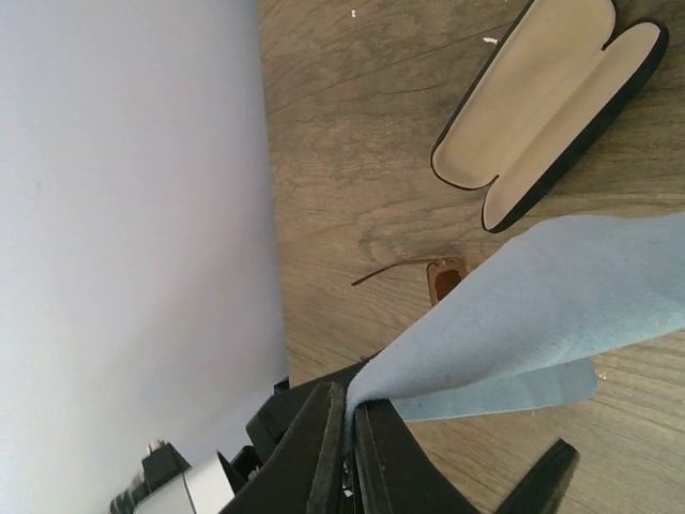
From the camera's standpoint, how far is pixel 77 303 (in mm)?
561

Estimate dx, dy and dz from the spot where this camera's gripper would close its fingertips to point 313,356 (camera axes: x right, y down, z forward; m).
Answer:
(-0.044, 0.119, 0.550)

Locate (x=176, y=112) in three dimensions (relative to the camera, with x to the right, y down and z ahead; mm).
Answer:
(-244, -213, 615)

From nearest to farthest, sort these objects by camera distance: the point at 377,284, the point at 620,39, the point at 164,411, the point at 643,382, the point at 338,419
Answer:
the point at 338,419
the point at 620,39
the point at 643,382
the point at 377,284
the point at 164,411

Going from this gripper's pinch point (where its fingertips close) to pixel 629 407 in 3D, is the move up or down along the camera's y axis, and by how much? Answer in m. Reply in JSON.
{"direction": "down", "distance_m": 0.076}

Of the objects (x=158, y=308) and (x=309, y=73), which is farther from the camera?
(x=158, y=308)

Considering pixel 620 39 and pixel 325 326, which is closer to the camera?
pixel 620 39

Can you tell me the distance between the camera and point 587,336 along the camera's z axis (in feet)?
0.373

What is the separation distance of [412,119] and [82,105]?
17.02 inches

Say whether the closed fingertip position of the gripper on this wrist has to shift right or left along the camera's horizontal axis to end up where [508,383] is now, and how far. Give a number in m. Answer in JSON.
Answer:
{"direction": "right", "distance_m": 0.048}

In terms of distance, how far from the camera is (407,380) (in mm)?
93

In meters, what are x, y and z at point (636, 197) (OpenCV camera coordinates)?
(0.199, -0.040, 0.279)

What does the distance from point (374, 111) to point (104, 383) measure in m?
0.525

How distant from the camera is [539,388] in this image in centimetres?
13.1

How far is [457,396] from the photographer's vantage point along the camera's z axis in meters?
0.112

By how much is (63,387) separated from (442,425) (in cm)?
49.9

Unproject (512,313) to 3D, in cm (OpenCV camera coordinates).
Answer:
(4.6, 1.5, 11.1)

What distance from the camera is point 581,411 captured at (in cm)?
33.1

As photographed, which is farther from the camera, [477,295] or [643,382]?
[643,382]

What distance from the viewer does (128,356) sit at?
0.610 meters

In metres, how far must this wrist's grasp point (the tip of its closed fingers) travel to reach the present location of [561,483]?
0.092

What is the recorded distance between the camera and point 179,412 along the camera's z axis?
0.668 meters

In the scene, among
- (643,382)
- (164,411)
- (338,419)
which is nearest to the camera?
(338,419)

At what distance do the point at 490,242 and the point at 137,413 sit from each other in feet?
1.863

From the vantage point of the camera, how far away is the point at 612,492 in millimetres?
323

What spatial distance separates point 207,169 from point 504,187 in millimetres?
475

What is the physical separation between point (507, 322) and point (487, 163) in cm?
27.0
